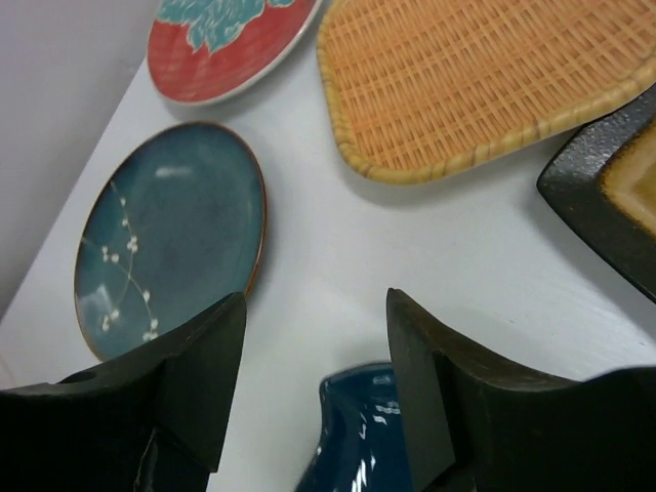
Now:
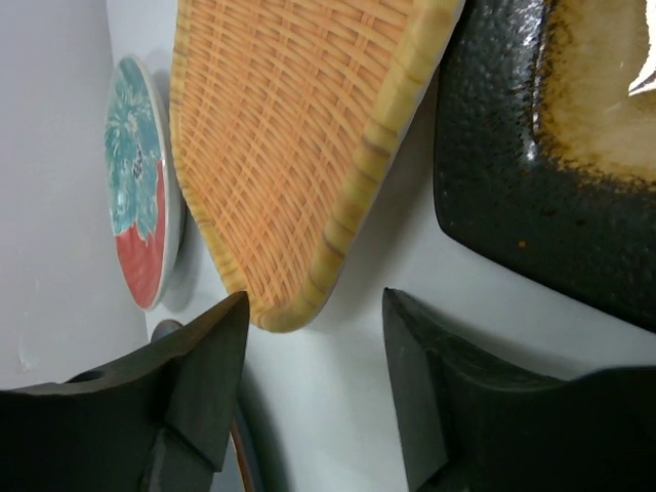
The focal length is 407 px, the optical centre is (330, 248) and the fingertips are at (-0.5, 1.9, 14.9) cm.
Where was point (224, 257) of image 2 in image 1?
[342, 116]
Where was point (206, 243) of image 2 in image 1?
[327, 97]
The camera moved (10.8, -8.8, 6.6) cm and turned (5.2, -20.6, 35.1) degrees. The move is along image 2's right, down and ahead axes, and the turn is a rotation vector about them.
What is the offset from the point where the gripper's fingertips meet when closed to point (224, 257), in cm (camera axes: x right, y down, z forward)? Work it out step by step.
In image 1: (342, 116)
Lens distortion: small
Without the rotation = (342, 116) rotated by (-5.2, 20.6, -35.1) degrees = (413, 123)
Shift in x = 413 - 224 = 189 px
Pixels from centre = 413 - 330 = 83 px
Depth = (focal length * move right - pixels from centre * move ahead) / shift = (407 * 10.8 - 83 * 6.6) / 189 = (4395.6 - 547.8) / 189 = 3847.8 / 189 = 20.4 cm
Right of the camera = (x - centre x) * depth / focal length = (224 - 330) * 20.4 / 407 = -5.3 cm
Down from the camera = (y - centre y) * depth / focal length = (257 - 248) * 20.4 / 407 = 0.5 cm
From the fingertips = (right, down, depth) - fingertips = (-5.3, 0.5, 20.4) - (-0.5, 1.9, 14.9) = (-4.8, -1.4, 5.5) cm
Between the fingers? no
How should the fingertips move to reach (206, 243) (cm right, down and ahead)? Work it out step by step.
In image 1: (327, 97)
Lens distortion: small
Without the rotation = (327, 97) rotated by (-5.2, 20.6, -35.1) degrees = (390, 118)
Shift in x = 390 - 206 = 184 px
Pixels from centre = 390 - 330 = 60 px
Depth = (focal length * move right - pixels from centre * move ahead) / shift = (407 * 10.8 - 60 * 6.6) / 184 = (4395.6 - 396) / 184 = 3999.6 / 184 = 21.7 cm
Right of the camera = (x - centre x) * depth / focal length = (206 - 330) * 21.7 / 407 = -6.6 cm
Down from the camera = (y - centre y) * depth / focal length = (243 - 248) * 21.7 / 407 = -0.3 cm
From the fingertips = (right, down, depth) - fingertips = (-6.6, -0.3, 21.7) - (-0.5, 1.9, 14.9) = (-6.1, -2.2, 6.8) cm
Between the fingers? no
